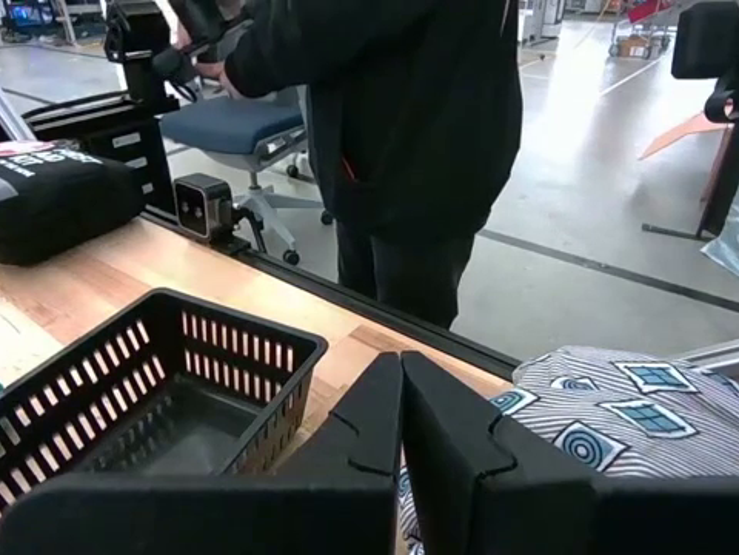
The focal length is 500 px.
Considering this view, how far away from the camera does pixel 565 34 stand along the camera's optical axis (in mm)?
4701

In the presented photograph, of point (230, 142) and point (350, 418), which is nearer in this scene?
point (350, 418)

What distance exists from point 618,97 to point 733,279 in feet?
7.75

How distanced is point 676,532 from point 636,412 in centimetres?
16.4

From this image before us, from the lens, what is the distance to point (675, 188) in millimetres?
2426

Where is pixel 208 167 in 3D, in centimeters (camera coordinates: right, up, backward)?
(-74.2, 50.6, -227.3)

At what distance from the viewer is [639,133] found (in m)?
3.09

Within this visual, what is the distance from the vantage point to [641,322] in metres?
1.59

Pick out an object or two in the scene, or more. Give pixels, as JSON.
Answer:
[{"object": "person", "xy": [382, 141]}]

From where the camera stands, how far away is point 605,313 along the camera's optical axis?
5.333 feet

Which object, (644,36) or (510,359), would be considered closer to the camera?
(510,359)

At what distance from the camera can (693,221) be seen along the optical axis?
215.2 cm

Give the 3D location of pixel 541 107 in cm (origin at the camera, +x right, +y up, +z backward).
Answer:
(121.1, 120.5, -356.2)

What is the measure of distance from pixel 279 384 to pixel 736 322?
1786mm

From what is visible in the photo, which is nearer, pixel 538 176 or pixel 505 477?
pixel 505 477

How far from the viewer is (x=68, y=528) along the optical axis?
3.4 cm

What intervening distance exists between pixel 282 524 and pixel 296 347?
0.679 ft

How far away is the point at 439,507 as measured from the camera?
2.92 inches
